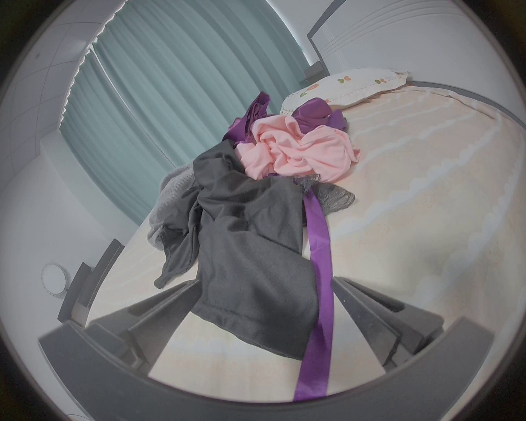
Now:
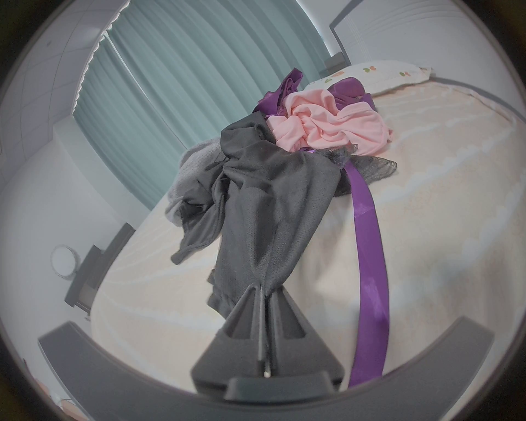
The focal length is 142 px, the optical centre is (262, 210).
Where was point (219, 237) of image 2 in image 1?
[195, 264]
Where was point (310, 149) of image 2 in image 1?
[277, 175]
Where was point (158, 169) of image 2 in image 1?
[144, 184]
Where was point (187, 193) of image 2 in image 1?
[167, 219]
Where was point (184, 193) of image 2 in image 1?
[164, 218]
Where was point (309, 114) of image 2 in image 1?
[275, 141]
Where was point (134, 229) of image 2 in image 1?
[123, 246]
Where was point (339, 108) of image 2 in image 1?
[304, 132]
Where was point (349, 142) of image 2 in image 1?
[312, 169]
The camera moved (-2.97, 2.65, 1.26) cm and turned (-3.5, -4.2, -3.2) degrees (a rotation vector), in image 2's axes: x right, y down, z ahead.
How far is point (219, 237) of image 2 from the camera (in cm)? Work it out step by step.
In image 1: (195, 264)
Lens distortion: too large to triangulate
Depth by eye ~ 19.5 cm
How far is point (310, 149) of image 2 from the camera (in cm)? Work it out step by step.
In image 1: (277, 175)
Lens distortion: too large to triangulate
Depth by eye ~ 20.1 cm
